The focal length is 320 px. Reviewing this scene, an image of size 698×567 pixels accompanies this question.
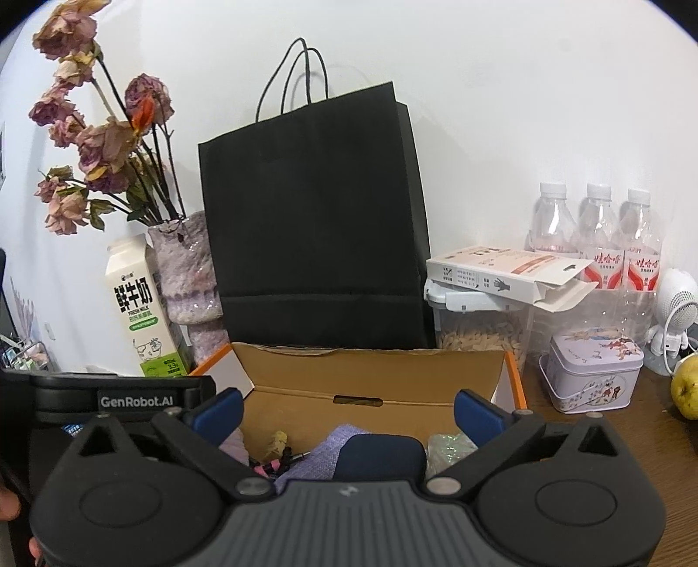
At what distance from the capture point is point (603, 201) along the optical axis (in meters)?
0.27

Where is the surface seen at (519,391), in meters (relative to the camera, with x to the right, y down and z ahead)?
(0.132, 0.060, 0.223)

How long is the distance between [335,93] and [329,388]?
1.206 feet

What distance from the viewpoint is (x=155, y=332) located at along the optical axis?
41.6cm

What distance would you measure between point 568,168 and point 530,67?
0.435ft

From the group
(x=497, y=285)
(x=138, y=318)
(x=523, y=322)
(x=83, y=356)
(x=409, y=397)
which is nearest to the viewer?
(x=497, y=285)

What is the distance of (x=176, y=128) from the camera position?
16.84 inches

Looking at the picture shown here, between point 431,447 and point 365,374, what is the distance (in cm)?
13.9

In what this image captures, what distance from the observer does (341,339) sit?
13.64 inches

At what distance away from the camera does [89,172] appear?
257mm

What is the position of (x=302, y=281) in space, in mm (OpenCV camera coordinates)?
(-49, -35, 338)

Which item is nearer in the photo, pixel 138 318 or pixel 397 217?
pixel 397 217

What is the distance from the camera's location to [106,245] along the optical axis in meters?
0.61

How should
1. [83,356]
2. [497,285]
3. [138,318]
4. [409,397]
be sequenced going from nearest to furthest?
[497,285]
[409,397]
[138,318]
[83,356]

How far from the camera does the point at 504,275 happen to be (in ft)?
0.83

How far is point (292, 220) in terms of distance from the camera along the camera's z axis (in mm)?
315

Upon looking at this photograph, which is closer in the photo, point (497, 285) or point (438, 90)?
point (497, 285)

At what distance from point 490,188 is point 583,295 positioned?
6.95 inches

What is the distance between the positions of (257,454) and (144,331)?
26.5 cm

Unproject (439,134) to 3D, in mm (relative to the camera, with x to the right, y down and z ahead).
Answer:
(106, -213, 330)

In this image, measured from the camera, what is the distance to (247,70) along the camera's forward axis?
0.36m

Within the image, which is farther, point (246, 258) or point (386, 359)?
point (246, 258)

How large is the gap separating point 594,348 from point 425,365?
184 millimetres
